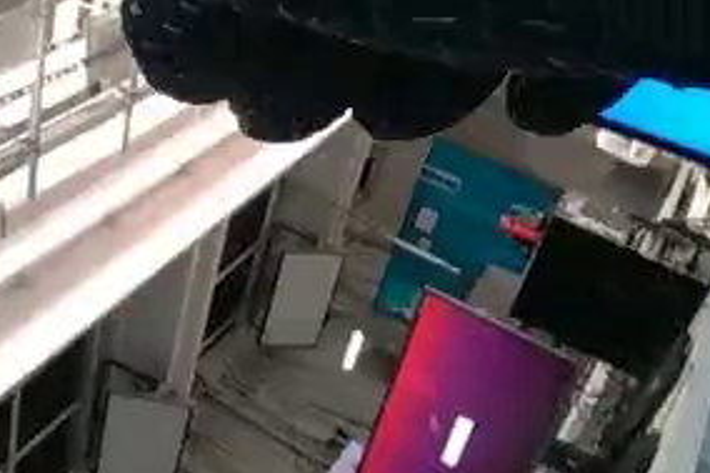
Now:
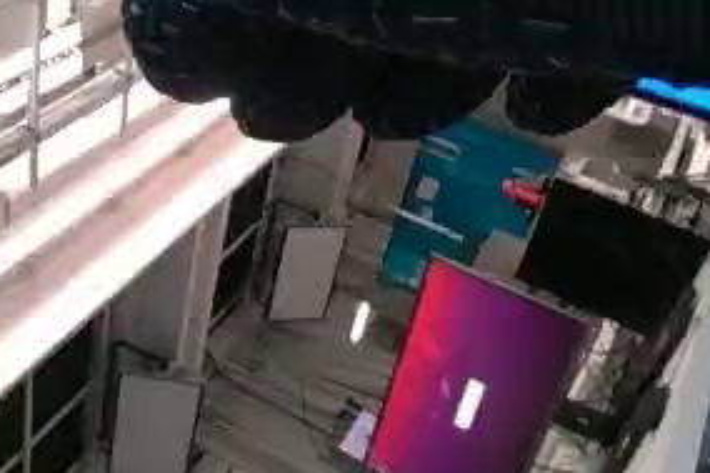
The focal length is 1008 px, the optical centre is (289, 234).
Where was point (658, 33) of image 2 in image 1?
on the gripper
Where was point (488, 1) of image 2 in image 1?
on the gripper
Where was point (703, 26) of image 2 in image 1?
on the gripper
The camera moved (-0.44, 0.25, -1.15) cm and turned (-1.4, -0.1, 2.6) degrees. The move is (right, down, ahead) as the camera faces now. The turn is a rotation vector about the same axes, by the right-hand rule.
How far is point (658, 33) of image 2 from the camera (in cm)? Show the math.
Match in image 1: it moves with the camera, so can't triangulate
Depth by eye ≈ 6.4 cm
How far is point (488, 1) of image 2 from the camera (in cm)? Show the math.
Match in image 1: it moves with the camera, so can't triangulate
Depth by eye ≈ 6.8 cm
